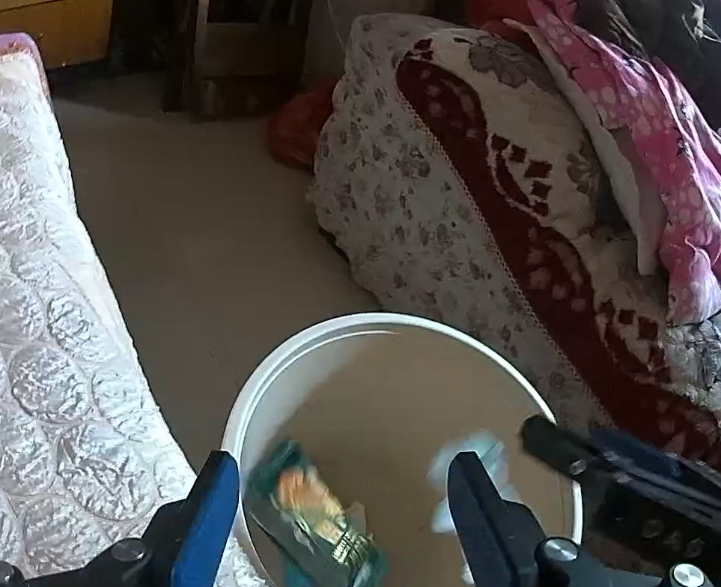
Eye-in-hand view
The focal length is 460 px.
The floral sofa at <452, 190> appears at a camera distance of 62.9 cm.
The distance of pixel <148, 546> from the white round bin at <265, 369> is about 22.1 cm.
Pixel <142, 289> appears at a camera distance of 76.9 cm.
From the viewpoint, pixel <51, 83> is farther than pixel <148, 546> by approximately 106.7 cm.
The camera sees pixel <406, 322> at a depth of 36.1 cm.
